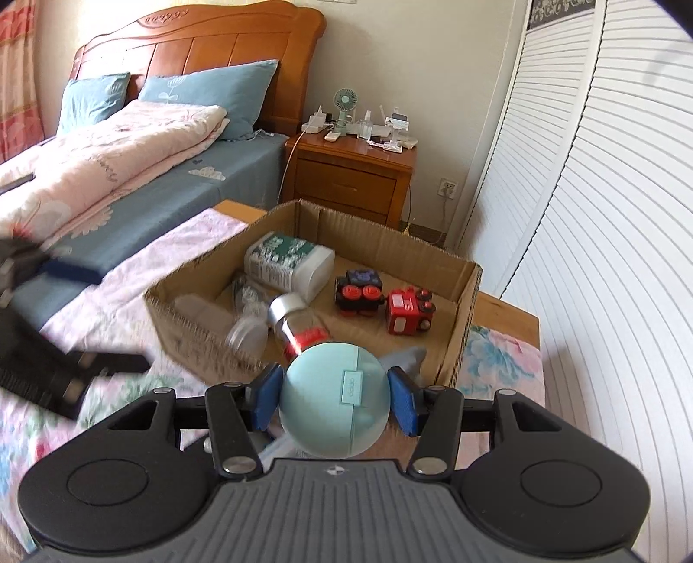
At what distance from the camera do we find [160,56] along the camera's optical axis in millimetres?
1094

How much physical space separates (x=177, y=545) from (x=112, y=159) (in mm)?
910

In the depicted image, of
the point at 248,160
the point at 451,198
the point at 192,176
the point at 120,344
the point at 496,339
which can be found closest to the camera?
the point at 120,344

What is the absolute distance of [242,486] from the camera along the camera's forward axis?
1.88 inches

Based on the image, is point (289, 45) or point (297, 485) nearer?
point (297, 485)

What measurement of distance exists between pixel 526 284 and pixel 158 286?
2.281 ft

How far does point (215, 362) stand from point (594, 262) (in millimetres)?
535

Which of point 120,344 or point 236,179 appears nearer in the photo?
point 120,344

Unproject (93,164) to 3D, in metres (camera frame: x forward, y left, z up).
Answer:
(0.588, 0.605, 0.331)

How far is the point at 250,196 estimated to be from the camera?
3.221ft

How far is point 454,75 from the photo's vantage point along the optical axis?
3.497 ft

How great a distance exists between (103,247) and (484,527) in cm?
70.9

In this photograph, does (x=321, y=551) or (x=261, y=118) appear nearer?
(x=321, y=551)

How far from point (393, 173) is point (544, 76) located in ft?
2.071

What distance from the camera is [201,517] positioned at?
38 millimetres

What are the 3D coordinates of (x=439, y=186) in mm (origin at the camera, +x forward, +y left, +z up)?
(1407, -491, 522)

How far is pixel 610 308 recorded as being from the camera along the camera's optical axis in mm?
330

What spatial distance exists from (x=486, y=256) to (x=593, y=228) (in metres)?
0.647

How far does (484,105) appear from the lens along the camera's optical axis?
111.0 cm

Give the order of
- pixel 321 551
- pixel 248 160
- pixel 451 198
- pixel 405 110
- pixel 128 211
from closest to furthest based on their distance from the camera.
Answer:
pixel 321 551 → pixel 128 211 → pixel 248 160 → pixel 405 110 → pixel 451 198

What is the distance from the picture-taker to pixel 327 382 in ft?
0.418

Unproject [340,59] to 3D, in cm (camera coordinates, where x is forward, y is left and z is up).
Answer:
(112.7, -2.2, 103.1)

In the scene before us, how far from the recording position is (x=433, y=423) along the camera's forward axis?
0.073 meters
